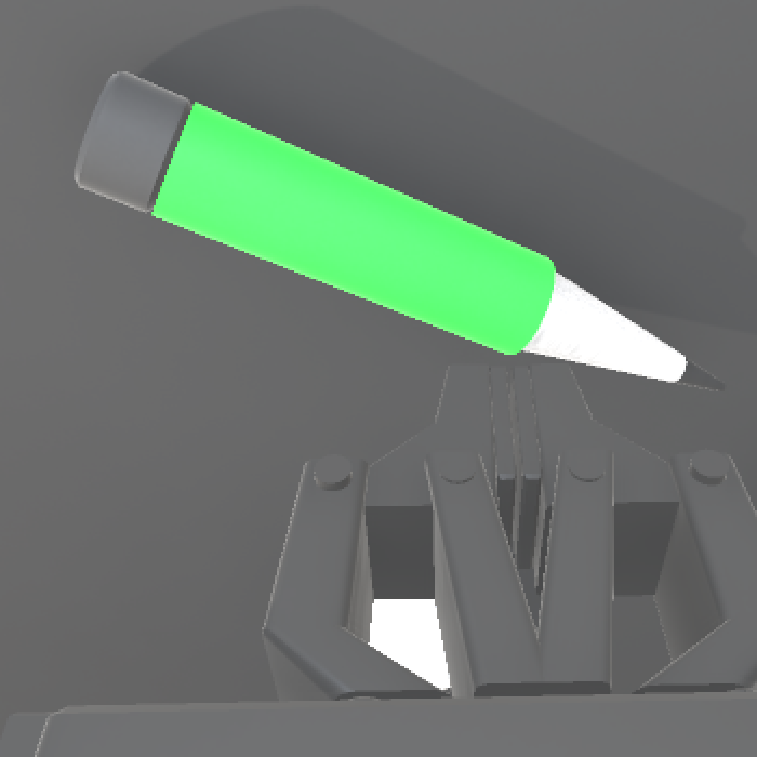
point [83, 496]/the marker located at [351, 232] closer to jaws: marker located at [351, 232]
